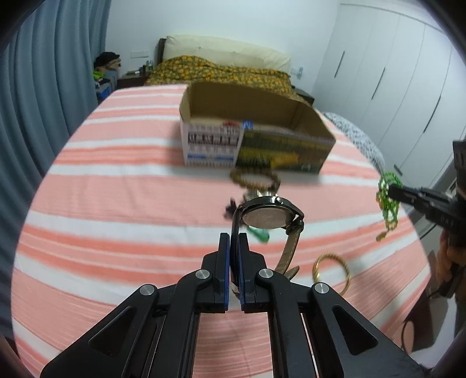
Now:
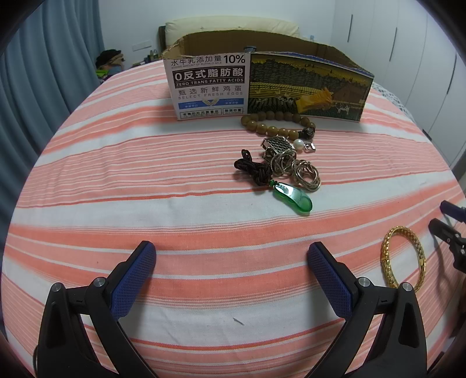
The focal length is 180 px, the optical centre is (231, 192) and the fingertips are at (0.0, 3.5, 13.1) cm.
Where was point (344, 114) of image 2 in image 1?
[306, 170]
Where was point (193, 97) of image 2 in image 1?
[199, 151]
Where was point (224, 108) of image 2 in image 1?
[219, 162]
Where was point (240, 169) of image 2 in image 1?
[228, 211]
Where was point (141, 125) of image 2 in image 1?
[155, 163]
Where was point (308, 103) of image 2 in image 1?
[279, 162]
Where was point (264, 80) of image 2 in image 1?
[250, 146]
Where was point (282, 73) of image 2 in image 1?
[264, 143]
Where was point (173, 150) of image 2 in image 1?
[183, 191]
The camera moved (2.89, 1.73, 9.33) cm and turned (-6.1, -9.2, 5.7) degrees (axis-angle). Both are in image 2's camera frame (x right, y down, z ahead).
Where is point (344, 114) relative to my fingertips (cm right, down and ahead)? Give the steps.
Match in image 1: (306, 170)
Lens distortion: too large to triangulate
Depth ~ 20.6 cm
Right of the camera ~ 16.6 cm
Down from the camera ~ -11.3 cm
Offset = (right, down, depth) - fingertips = (16.6, -11.3, 20.6) - (0.0, 3.5, 13.1) = (16.6, -14.8, 7.5) cm
Between the fingers? no
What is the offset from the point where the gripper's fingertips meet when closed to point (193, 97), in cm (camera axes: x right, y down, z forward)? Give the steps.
Match in image 1: (199, 151)
Lens distortion: too large to triangulate
Depth ~ 17.9 cm
Right of the camera ~ -4.3 cm
Down from the camera ~ -10.7 cm
Offset = (right, down, depth) - fingertips = (-4.3, -10.7, 17.9) - (0.0, 3.5, 13.1) = (-4.3, -14.2, 4.8) cm
Between the fingers? no
